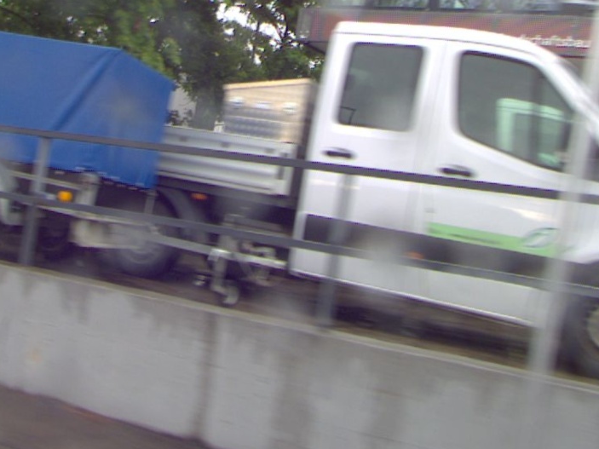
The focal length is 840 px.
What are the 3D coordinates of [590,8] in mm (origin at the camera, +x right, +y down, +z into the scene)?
(1257, -918, 3905)

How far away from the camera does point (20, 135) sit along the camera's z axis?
500cm

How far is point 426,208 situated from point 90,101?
2517 mm

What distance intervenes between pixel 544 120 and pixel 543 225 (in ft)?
2.24

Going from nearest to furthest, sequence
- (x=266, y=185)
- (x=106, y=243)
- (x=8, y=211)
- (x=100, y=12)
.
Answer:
1. (x=8, y=211)
2. (x=106, y=243)
3. (x=266, y=185)
4. (x=100, y=12)

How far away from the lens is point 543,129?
19.6 feet

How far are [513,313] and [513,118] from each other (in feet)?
4.22

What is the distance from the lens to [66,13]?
12.8m

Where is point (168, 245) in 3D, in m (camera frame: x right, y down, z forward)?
(-0.96, 0.15, 6.03)

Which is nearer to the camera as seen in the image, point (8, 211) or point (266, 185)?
point (8, 211)

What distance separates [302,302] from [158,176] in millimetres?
1836

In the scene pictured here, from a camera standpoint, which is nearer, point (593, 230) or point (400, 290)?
point (593, 230)

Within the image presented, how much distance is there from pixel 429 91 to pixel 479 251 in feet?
3.88

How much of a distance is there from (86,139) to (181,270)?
307cm

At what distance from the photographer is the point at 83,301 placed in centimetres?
467

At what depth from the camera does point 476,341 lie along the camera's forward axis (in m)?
7.07

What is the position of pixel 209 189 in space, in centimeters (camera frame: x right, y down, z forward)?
(-75, -28, 688)

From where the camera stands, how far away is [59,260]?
6.84 meters

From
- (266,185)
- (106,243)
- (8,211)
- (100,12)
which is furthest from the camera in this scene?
(100,12)

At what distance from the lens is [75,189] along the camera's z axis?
5.59 m

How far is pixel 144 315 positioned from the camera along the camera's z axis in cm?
455

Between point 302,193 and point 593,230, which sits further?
point 302,193

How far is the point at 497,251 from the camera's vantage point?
607 cm
